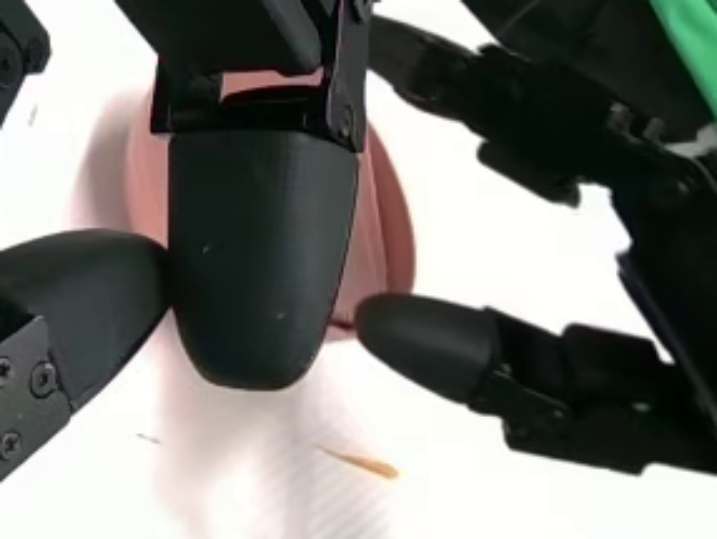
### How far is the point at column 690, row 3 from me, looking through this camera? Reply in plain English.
The point at column 690, row 3 appears at a camera distance of 103.2 cm.

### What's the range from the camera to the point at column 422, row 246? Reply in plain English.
The point at column 422, row 246 has a depth from the camera of 51.8 cm.

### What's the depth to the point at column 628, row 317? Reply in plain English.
The point at column 628, row 317 sits 72.1 cm from the camera.

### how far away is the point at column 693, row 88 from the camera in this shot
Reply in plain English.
The distance from the camera to the point at column 693, row 88 is 112.2 cm.

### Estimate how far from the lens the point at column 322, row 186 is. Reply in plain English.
Along the camera's viewing axis, the point at column 322, row 186 is 13.5 cm out.

